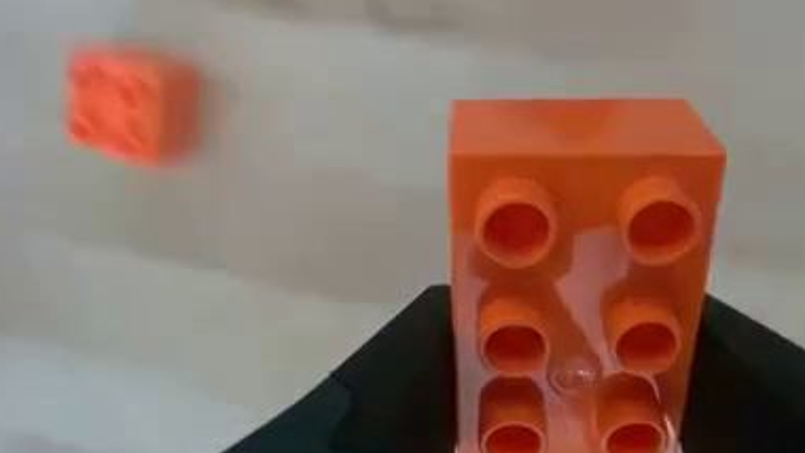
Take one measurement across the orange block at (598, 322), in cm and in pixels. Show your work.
Actual span ≈ 3.0 cm
Opposite edges: (454, 322), (698, 322)
Span in pixels = 698 − 454 = 244 px
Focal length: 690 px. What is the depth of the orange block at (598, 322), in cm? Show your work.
Distance = focal length × actual span ÷ span in pixels = 690 × 3.0 ÷ 244 = 8.5 cm
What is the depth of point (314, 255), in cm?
23.7
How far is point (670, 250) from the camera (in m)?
0.079
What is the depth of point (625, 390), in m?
0.089
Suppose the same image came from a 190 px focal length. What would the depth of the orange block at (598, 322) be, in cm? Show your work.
Distance = focal length × actual span ÷ span in pixels = 190 × 3.0 ÷ 244 = 2.3 cm
